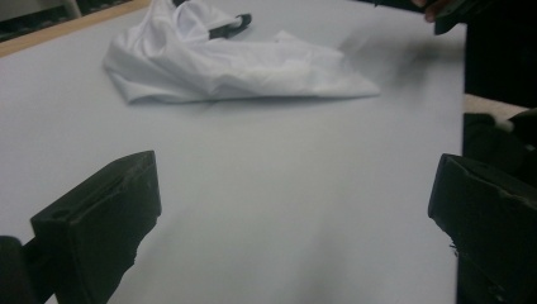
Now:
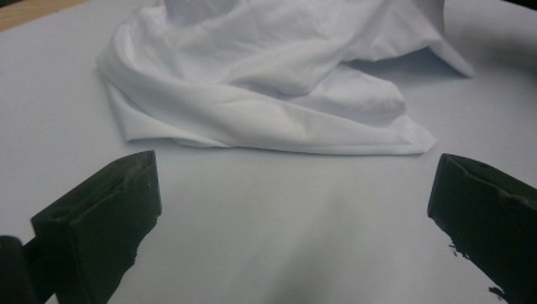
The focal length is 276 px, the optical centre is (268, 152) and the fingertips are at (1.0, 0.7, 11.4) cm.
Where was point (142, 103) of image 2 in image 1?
[137, 79]
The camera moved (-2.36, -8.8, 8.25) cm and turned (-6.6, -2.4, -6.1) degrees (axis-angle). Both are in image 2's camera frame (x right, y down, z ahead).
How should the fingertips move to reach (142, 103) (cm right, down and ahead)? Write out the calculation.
Same point in image 1: (137, 79)
Lens distortion: small
Without the rotation = (137, 79) rotated by (6.6, 2.4, 6.1) degrees = (156, 32)
Shift in y = 32 - 103 = -71 px
Pixels from centre = 32 - 152 = -120 px
Depth = (focal length × move down - pixels from centre × move ahead) / shift = (276 × (-8.8) - (-120) × 8.25) / (-71) = (-2428.8 - (-990)) / (-71) = -1438.8 / (-71) = 20.3 cm
Right of the camera = (x - centre x) × depth / focal length = (142 - 268) × 20.3 / 276 = -9.3 cm
Down from the camera = (y - centre y) × depth / focal length = (103 - 152) × 20.3 / 276 = -3.6 cm
From the fingertips = (right, down, depth) - fingertips = (-9.3, -3.6, 20.3) - (1.0, 0.7, 11.4) = (-10.3, -4.3, 8.9) cm
Between the fingers? no
